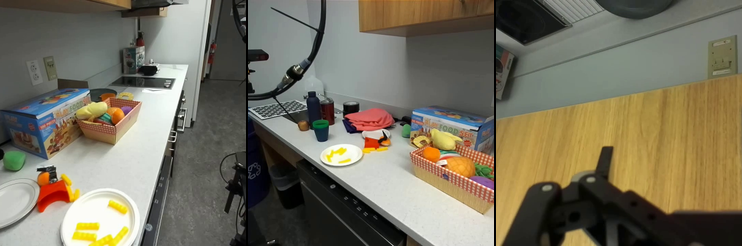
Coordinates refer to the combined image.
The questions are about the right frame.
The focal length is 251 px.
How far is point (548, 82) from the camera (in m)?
1.056
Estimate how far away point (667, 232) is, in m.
0.076
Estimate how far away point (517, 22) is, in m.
0.989
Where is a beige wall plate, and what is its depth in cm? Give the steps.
Position in the image: (722, 56)
Endpoints: (707, 57), (737, 56)
Span in the image = sqrt((737 - 707)^2 + (57 - 56)^2) = 30 px
Physical span ≈ 7.3 cm
Distance from the camera = focal length * physical span / span in the image = 251 * 7.3 / 30 = 61.1 cm
